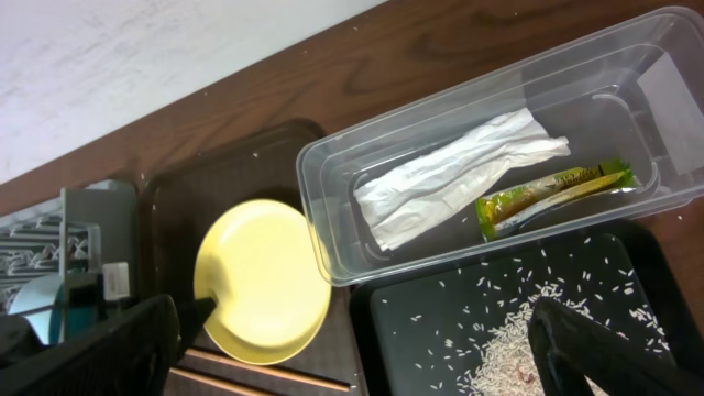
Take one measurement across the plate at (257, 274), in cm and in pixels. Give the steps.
Physical size ≈ 19.0 cm
Edge pixels: (231, 209), (286, 358)
Size in pixels = √((286 - 231)² + (358 - 209)²) = 159 px
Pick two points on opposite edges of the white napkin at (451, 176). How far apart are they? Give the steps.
Physical size ≈ 19.8 cm
Edge pixels: (367, 223), (542, 127)
Size in pixels = √((542 - 367)² + (223 - 127)²) = 200 px
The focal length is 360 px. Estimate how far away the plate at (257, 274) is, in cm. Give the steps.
Distance from the camera = focal length · physical size / size in pixels = 360 · 19.0 / 159 = 43.0 cm
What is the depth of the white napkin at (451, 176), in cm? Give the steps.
Distance from the camera = focal length · physical size / size in pixels = 360 · 19.8 / 200 = 35.6 cm
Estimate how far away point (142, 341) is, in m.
0.081
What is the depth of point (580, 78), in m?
0.327
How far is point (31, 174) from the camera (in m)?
0.635
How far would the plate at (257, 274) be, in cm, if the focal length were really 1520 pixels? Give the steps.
Distance from the camera = focal length · physical size / size in pixels = 1520 · 19.0 / 159 = 181.6 cm
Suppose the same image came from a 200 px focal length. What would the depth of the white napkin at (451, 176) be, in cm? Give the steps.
Distance from the camera = focal length · physical size / size in pixels = 200 · 19.8 / 200 = 19.8 cm
